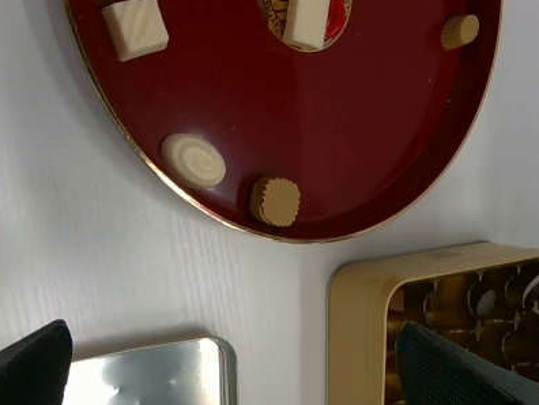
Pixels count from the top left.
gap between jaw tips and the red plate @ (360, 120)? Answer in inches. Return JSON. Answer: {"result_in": 9.9}
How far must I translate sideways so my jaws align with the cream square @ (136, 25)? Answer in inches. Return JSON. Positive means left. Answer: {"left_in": 1.9}
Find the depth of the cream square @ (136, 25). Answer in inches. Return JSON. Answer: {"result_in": 10.3}
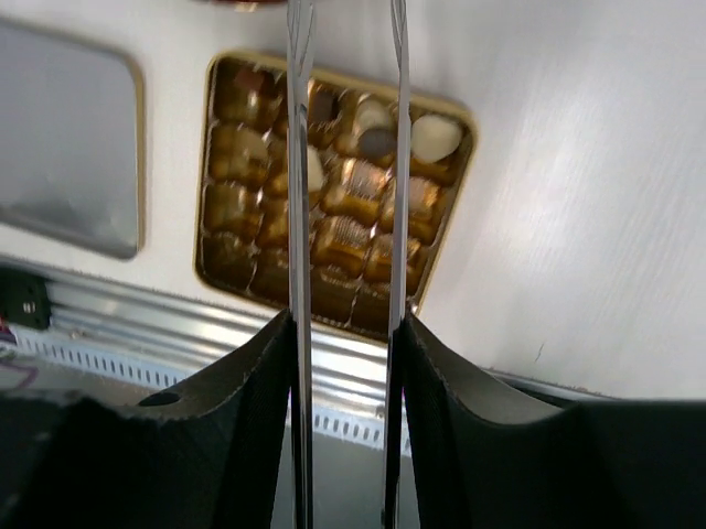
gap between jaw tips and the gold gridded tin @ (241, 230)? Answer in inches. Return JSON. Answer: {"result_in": 8.3}
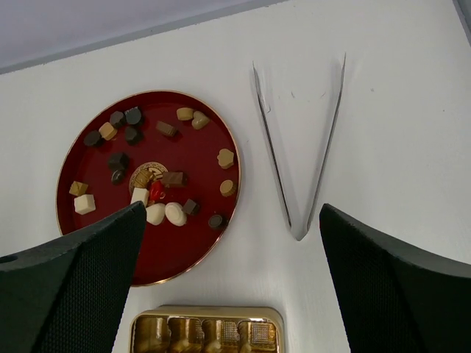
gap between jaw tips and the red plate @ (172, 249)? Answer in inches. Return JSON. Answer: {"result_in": 11.4}
